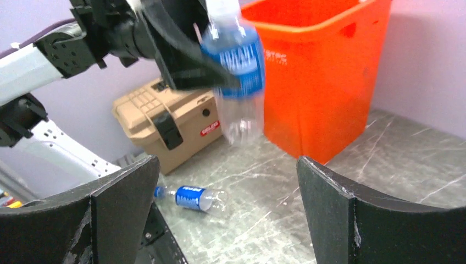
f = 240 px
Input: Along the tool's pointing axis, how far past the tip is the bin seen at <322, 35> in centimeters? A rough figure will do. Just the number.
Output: 28
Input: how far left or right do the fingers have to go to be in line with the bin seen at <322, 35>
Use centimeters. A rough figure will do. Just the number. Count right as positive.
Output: 14
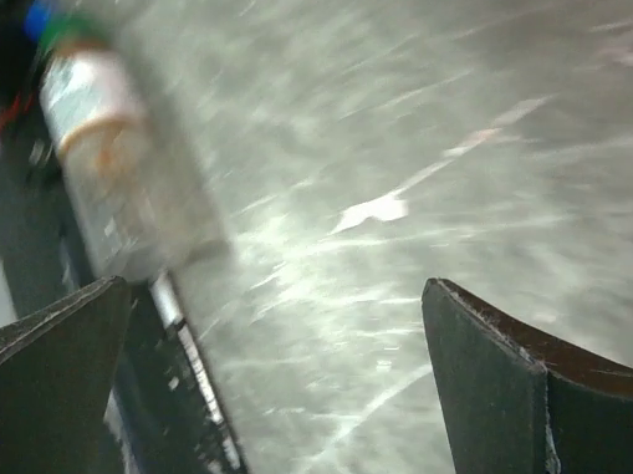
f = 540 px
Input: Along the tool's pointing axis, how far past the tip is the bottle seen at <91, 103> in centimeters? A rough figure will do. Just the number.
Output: 16
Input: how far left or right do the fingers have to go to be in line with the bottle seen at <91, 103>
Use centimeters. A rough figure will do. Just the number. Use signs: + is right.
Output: -11
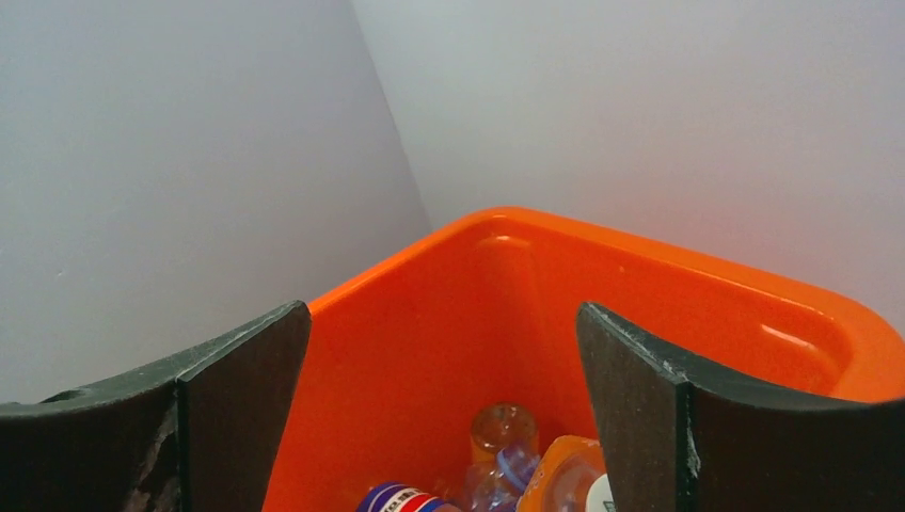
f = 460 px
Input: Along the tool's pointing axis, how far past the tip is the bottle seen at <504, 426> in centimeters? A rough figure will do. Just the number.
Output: 7
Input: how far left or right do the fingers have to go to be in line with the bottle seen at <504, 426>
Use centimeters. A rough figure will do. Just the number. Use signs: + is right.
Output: 5
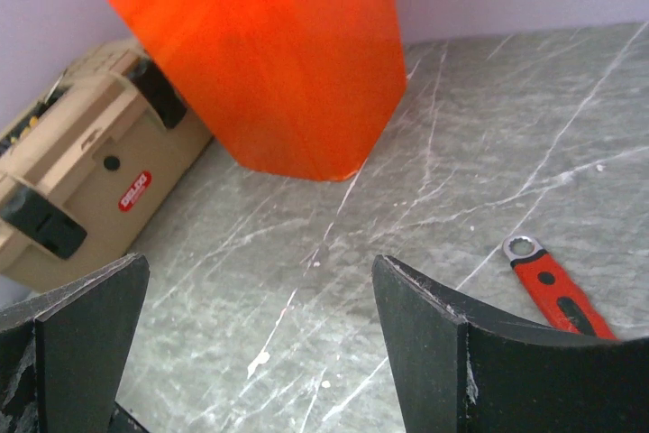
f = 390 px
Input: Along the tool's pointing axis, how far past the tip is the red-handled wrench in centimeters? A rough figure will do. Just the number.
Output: 8
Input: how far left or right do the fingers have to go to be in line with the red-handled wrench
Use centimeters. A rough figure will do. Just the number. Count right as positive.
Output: 25
